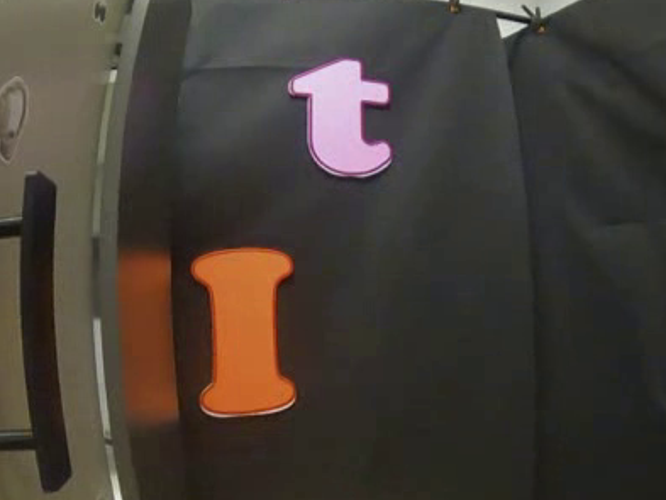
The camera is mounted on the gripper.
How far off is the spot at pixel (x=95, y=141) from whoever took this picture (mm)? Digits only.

416

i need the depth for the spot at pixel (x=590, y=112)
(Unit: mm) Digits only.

1005

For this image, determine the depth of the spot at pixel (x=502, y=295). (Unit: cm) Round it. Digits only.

100

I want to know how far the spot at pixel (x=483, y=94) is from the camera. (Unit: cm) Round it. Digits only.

110

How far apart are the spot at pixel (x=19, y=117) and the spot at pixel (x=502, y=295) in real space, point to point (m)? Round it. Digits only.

0.91

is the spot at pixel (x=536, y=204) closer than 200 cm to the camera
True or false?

True.

